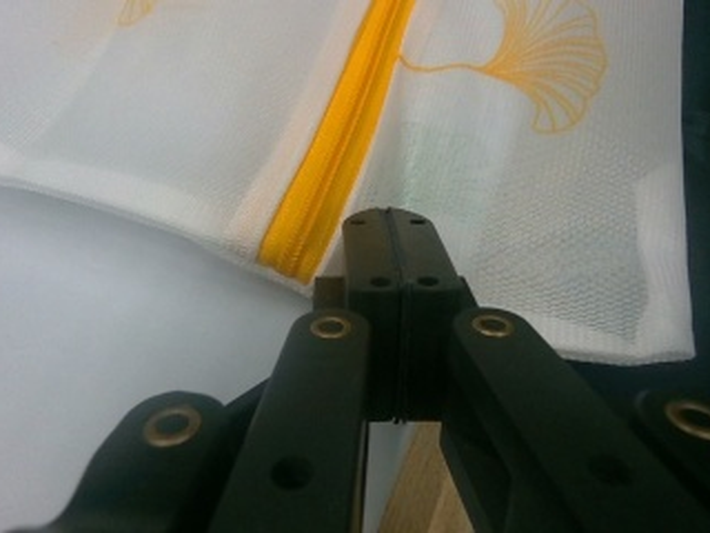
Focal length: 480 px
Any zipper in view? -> yep
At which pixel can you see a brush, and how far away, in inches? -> I can't spot any brush.
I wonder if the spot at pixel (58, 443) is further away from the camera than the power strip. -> No power strip in view, so I can't say.
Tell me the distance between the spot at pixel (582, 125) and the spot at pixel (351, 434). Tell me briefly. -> My estimate is 4.1 inches.
